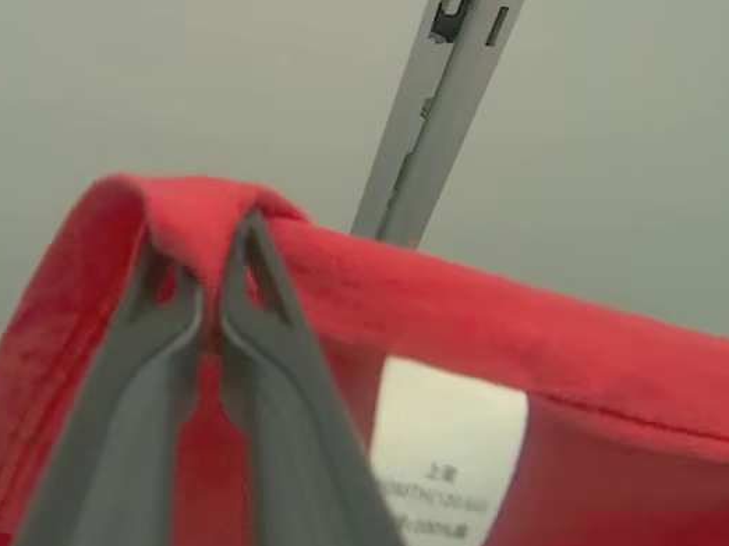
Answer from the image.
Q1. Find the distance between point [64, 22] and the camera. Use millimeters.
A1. 448 millimeters

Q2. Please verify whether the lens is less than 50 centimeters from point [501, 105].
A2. no

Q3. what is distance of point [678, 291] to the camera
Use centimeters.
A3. 84.0 centimeters

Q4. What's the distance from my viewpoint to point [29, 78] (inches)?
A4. 18.3 inches

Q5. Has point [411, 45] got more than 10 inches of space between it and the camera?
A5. yes

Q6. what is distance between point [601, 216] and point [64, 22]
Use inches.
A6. 21.5 inches

